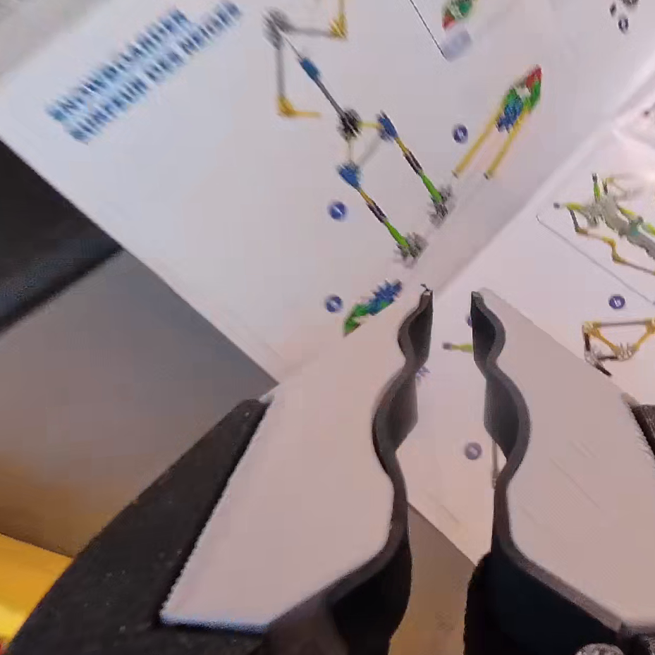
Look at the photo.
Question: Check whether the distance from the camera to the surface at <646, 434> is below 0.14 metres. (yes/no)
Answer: Yes.

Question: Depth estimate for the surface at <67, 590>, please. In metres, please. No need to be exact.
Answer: 0.07 metres.

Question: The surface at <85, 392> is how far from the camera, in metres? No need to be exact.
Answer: 0.27 metres.

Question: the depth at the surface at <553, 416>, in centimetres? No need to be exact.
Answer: 9 centimetres.

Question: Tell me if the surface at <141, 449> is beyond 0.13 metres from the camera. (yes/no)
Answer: Yes.

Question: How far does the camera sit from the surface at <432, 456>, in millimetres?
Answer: 220 millimetres.

